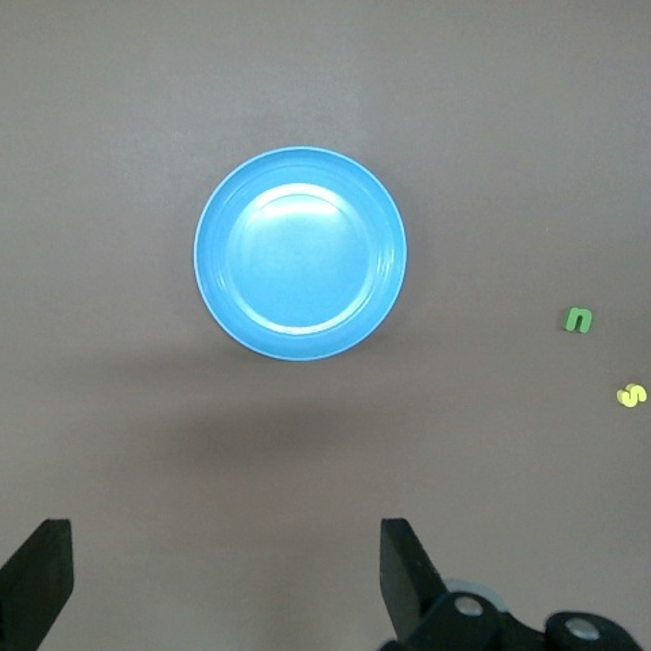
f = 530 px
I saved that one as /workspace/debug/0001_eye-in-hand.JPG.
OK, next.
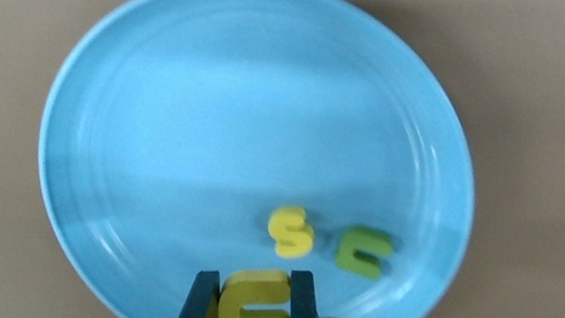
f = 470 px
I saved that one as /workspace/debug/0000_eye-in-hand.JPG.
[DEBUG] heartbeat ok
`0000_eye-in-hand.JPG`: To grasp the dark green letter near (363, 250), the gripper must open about 25 millimetres.
